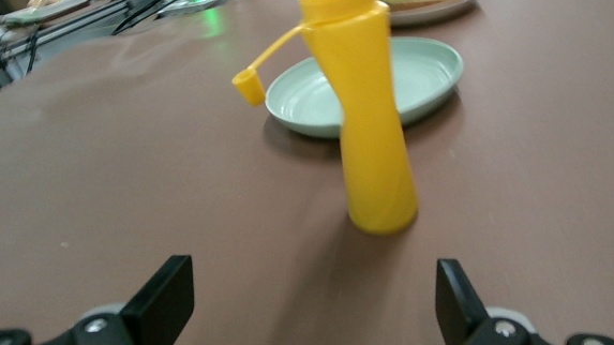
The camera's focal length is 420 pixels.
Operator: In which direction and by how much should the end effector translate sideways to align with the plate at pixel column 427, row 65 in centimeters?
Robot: Right by 10.0cm.
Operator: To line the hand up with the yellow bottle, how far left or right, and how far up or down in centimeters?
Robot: Right by 1.1cm and up by 9.6cm.
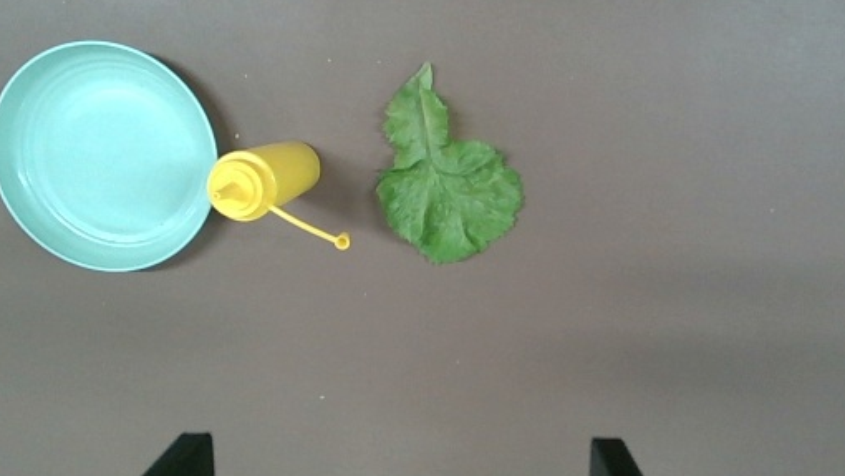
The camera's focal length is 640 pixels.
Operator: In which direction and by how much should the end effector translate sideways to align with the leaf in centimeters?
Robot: Right by 1.6cm.
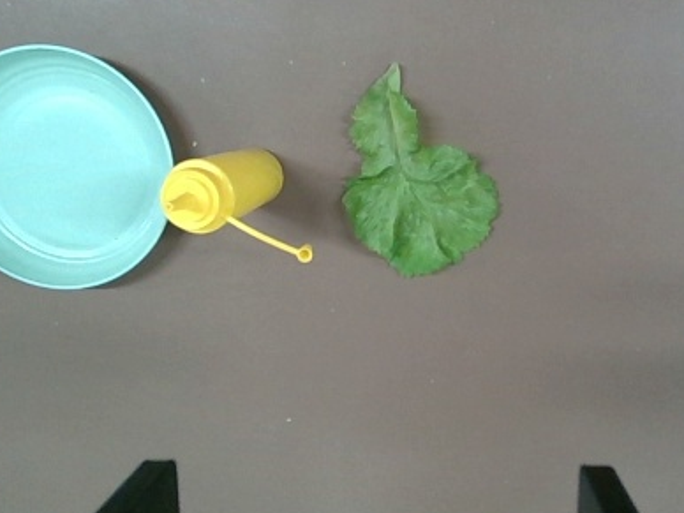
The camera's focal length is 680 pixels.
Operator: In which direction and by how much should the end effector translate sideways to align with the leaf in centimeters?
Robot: Right by 0.9cm.
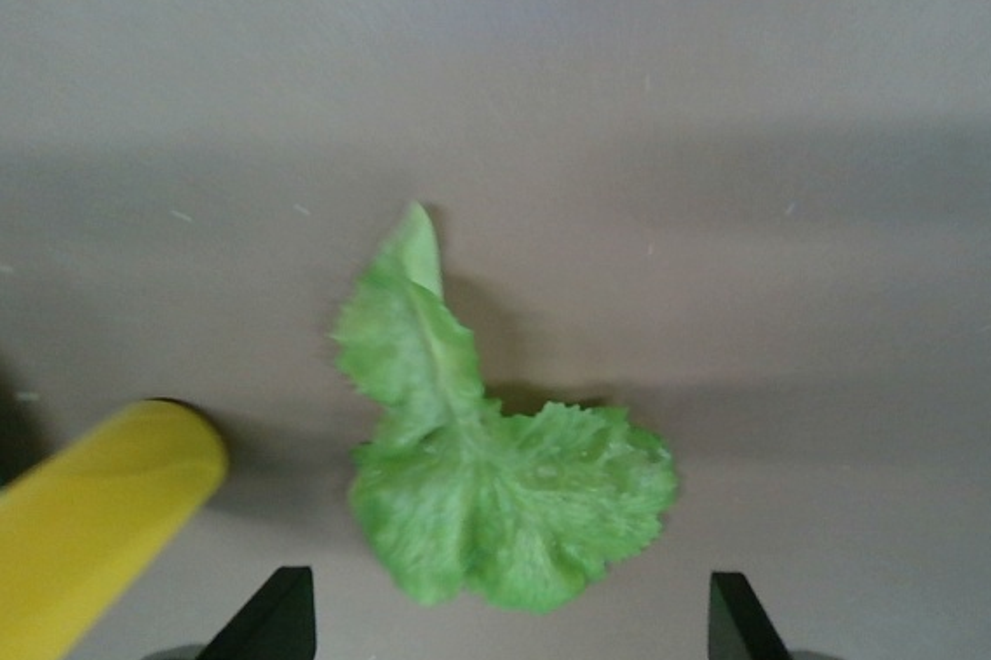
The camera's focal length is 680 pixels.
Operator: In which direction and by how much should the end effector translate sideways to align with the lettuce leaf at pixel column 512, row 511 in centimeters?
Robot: Left by 0.7cm.
